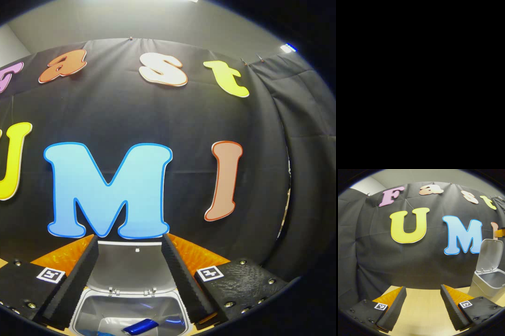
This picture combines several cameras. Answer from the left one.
Give me the depth of the spot at pixel (152, 207). Use a full sentence. -> The spot at pixel (152, 207) appears at a camera distance of 37.0 centimeters.
If I'm looking through this camera, how far away is the spot at pixel (88, 210)? Use a full sentence. -> Seen from the camera, the spot at pixel (88, 210) lies at a depth of 32.2 centimeters.
Estimate how far from the lens the spot at pixel (244, 234) is. Use a full sentence. -> In camera coordinates, the spot at pixel (244, 234) has a depth of 48.4 centimeters.
How far into the scene is the spot at pixel (69, 116), counting from the camera? Tell me briefly. -> The spot at pixel (69, 116) sits 33.5 centimeters from the camera.
Please tell me the depth of the spot at pixel (26, 138) as seen from the camera. Use a full sentence. -> From the look of it, the spot at pixel (26, 138) is 28.8 centimeters from the camera.
